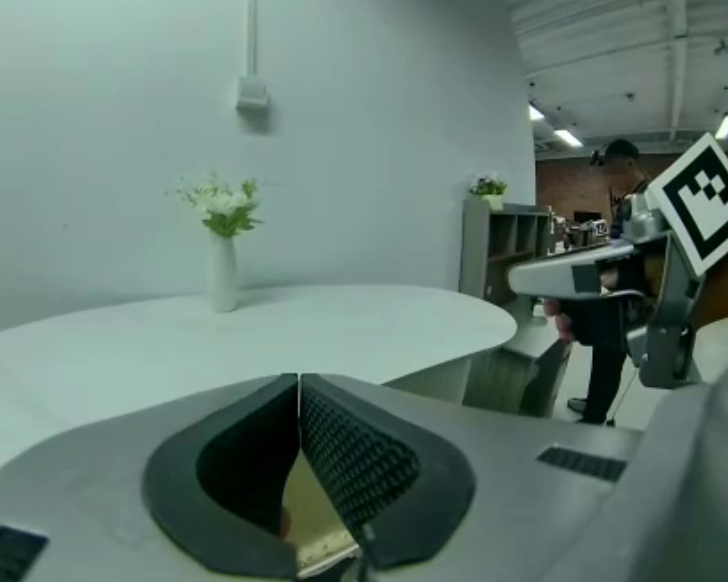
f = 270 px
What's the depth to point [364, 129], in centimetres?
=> about 81.6 centimetres
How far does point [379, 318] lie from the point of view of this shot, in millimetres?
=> about 584 millimetres
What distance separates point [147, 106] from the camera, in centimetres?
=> about 42.8 centimetres
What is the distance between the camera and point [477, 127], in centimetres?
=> about 116.9 centimetres
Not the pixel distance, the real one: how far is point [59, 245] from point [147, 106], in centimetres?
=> about 43.7 centimetres
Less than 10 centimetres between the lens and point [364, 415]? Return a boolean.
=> true
